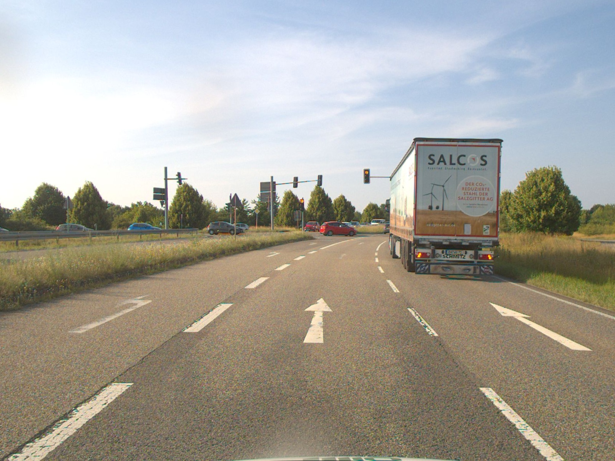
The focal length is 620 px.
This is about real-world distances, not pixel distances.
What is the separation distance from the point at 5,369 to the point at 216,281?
1012 centimetres

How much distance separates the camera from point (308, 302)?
40.7 ft

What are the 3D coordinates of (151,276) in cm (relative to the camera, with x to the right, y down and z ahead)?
(-443, 124, 1770)

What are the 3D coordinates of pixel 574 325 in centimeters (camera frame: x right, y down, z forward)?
(432, 147, 1000)

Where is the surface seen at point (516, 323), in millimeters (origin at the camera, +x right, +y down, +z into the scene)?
(3436, 1455, 10152)

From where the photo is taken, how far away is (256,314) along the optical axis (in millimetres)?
10689

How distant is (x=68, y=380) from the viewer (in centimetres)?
614

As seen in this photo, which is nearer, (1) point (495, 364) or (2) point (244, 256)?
(1) point (495, 364)

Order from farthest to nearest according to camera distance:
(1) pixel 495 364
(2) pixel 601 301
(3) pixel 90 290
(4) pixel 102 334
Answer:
(3) pixel 90 290, (2) pixel 601 301, (4) pixel 102 334, (1) pixel 495 364

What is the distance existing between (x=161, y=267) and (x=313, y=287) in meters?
6.81

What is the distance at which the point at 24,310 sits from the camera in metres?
10.8

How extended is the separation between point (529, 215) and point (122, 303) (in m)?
54.9

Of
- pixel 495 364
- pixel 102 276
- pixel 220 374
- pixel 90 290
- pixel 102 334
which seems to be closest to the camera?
pixel 220 374

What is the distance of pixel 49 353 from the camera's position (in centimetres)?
734

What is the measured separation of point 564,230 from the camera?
2347 inches

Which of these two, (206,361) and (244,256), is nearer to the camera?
(206,361)

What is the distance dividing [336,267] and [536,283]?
757cm

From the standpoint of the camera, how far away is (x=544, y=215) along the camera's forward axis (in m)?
58.4

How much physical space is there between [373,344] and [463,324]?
247 centimetres

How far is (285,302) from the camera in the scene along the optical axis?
12.2 meters

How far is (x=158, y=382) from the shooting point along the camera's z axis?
6.09 metres

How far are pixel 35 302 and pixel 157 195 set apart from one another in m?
58.9
